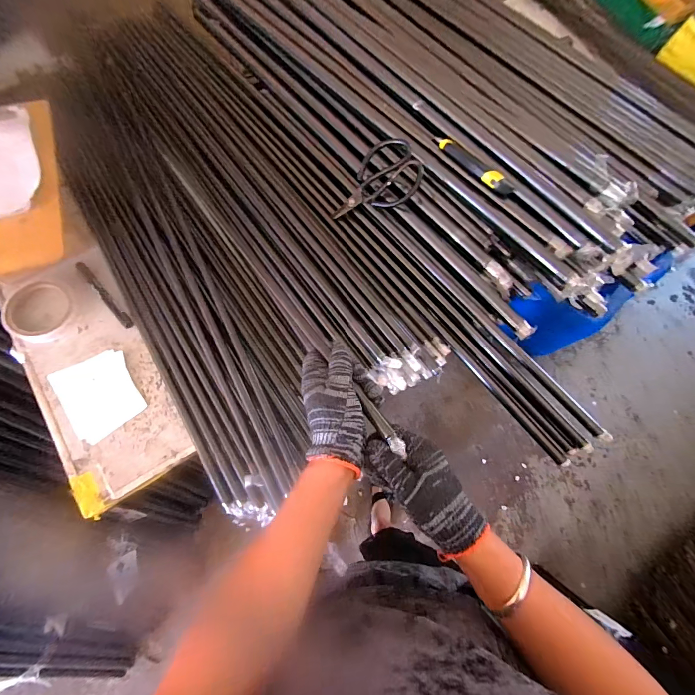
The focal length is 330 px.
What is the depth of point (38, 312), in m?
0.488
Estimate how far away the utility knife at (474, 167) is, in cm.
53.4
